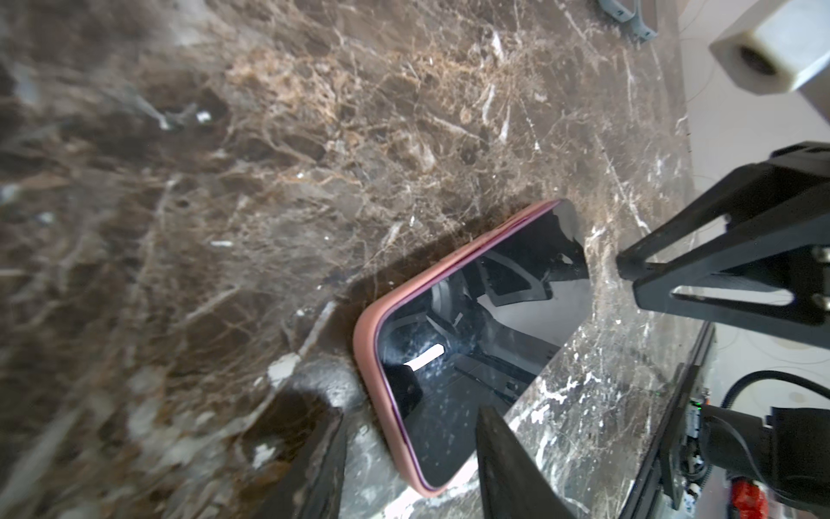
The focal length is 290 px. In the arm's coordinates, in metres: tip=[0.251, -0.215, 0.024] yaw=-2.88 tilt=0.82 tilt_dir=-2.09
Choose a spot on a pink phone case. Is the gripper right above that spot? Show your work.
Pink phone case: pixel (378, 310)
Going straight down, the gripper lands at: (401, 423)
Error right in the picture ≈ -0.008 m
Error up in the picture ≈ 0.034 m
Picture right, in the arm's axes = (cos(yaw), sin(yaw)) = (cos(-2.88), sin(-2.88)) = (-0.966, -0.259)
Picture up, in the arm's axes = (-sin(yaw), cos(yaw)) = (0.259, -0.966)
Move = error right × picture right + error up × picture up = -0.008 × (-0.966, -0.259) + 0.034 × (0.259, -0.966) = (0.017, -0.031) m
Target = tip + move = (0.251, -0.215) + (0.017, -0.031) = (0.268, -0.246) m
Distance to move = √(0.017² + (-0.031)²) = 0.035 m
Lined up (within 0.02 m)? 0.035 ≥ 0.02, so no
